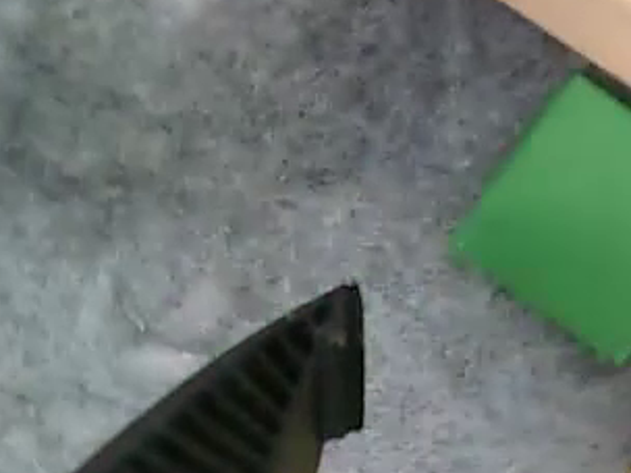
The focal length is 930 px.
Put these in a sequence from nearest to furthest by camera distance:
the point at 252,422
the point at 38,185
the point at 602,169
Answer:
the point at 252,422, the point at 602,169, the point at 38,185

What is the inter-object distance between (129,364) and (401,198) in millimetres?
57

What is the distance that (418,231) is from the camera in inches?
6.30

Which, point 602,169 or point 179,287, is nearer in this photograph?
point 602,169

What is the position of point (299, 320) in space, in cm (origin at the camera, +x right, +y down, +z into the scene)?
(-0.2, 1.0, 11.7)

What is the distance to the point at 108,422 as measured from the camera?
176 mm

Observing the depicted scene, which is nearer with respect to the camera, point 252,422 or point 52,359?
point 252,422

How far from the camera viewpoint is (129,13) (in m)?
0.158

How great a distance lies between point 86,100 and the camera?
163 mm

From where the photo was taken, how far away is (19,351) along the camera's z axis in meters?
0.175

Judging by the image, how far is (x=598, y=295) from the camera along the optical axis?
0.489 feet

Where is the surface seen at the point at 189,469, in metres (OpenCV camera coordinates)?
(-0.012, 0.023, 0.096)

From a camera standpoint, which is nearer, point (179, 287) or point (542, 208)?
point (542, 208)

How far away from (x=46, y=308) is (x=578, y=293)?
9.2 cm

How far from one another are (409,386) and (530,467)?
2.6 centimetres

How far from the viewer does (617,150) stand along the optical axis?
5.63 inches

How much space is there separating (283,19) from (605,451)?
0.307 feet

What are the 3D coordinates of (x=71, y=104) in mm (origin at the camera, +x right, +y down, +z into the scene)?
(-41, -22, 163)

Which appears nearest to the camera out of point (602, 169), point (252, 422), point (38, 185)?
point (252, 422)

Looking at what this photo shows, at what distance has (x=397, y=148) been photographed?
0.516ft

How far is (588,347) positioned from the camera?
16.0 cm

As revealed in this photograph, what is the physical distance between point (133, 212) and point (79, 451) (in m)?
0.045
